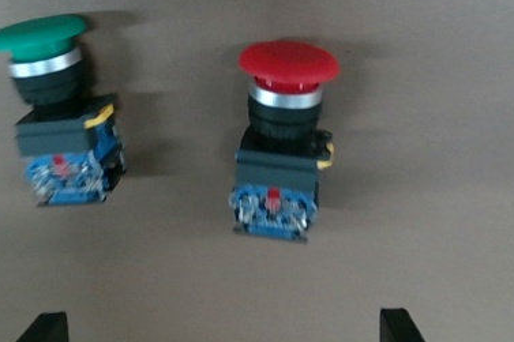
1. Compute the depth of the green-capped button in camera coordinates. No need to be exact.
0.21 m.
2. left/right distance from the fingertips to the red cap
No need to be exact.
Right by 0.02 m.
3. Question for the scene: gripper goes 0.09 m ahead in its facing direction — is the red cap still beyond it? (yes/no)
No.
